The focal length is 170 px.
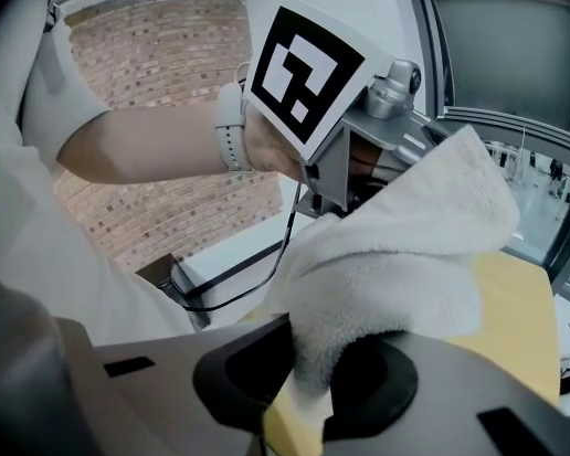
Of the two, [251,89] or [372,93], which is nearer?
[372,93]

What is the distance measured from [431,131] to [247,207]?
143.9cm

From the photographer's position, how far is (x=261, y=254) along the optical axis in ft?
5.26

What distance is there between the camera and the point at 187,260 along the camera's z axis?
4.168 feet

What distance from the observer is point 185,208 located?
3.834ft

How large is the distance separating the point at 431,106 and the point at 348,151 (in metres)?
0.95

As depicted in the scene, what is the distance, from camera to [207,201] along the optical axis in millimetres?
1247

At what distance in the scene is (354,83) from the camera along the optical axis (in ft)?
0.16

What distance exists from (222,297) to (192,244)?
0.49m

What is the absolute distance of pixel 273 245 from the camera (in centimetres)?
167.1

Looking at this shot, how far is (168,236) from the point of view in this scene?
1.15 meters

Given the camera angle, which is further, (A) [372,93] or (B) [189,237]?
(B) [189,237]

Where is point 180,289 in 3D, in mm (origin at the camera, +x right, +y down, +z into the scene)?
(-650, 373, 932)

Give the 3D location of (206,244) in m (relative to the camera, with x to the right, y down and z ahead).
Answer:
(-0.651, 0.134, 1.333)

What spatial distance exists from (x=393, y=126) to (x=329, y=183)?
4.7 centimetres

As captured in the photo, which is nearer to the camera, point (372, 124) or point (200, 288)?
point (372, 124)

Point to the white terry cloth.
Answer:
(397,256)

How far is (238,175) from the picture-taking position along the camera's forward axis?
1320 mm
